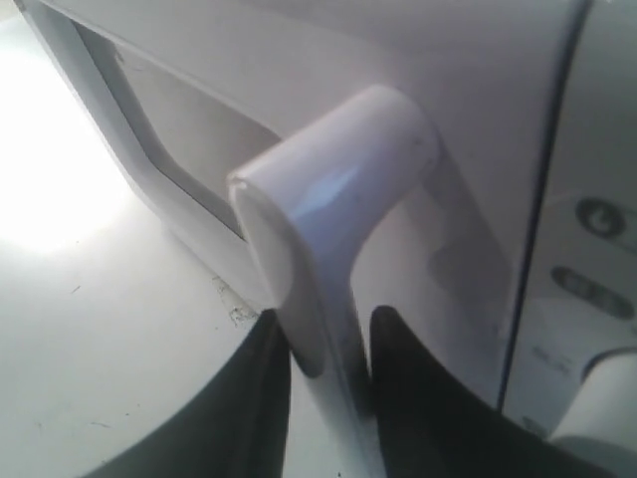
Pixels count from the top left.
- For the fingertips to meet the handle at column 328, row 199, what sideways, vertical and forward/back shift is required? (in meters) No need to be exact. Just the number. Positive means right and down and forward.
= (+0.00, -0.05, -0.02)
